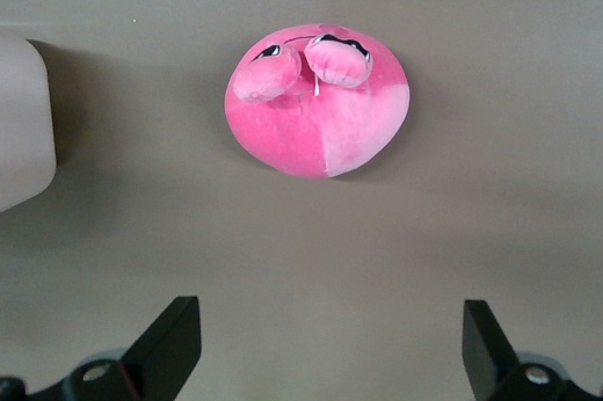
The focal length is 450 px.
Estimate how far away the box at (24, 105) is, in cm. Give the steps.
Real size ≈ 17.7 cm
Endpoints: (24, 39), (24, 201)
Apparent size = 201 - 39 = 162 px
Distance from the camera = focal length × real size / apparent size = 450 × 17.7 / 162 = 49.2 cm
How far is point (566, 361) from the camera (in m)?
0.599
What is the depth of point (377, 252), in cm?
57.5
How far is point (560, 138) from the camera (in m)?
0.537
